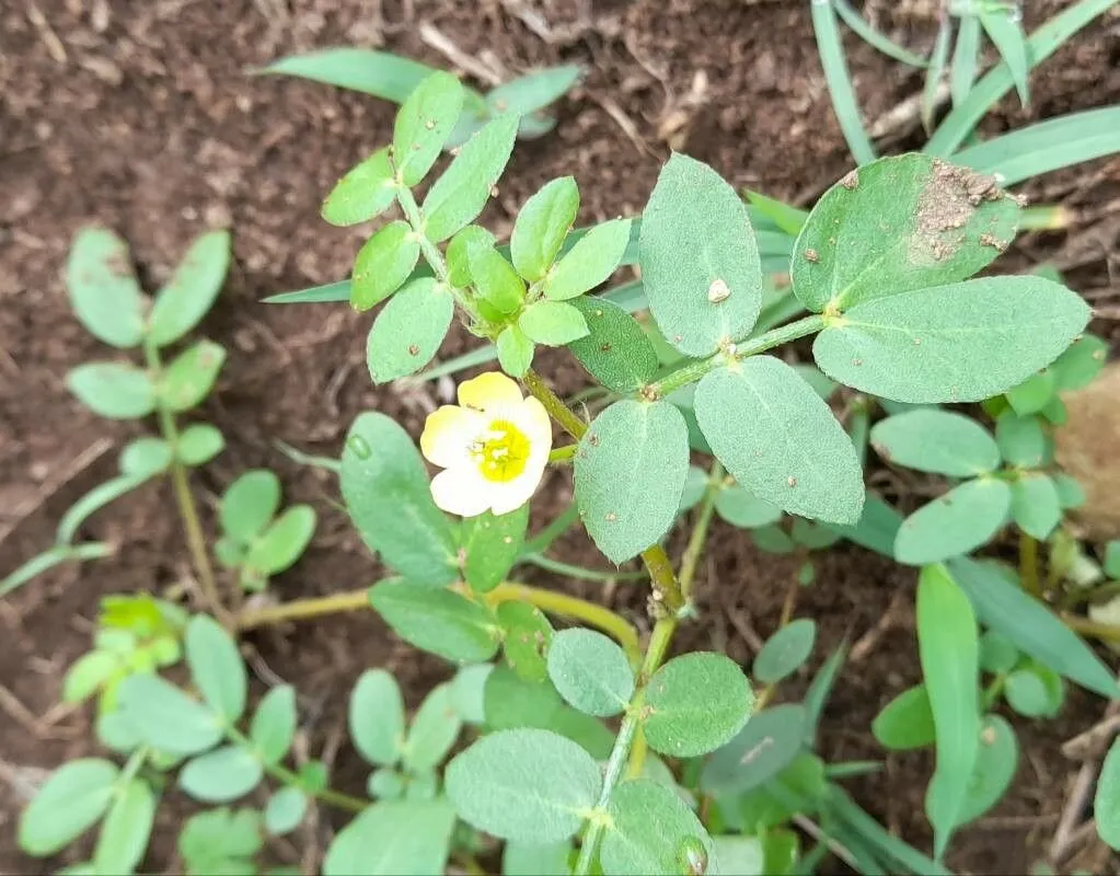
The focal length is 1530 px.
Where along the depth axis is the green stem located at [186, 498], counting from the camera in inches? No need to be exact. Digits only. 7
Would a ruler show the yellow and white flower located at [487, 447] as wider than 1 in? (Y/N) N
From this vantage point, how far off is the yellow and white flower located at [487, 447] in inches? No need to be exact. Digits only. 5
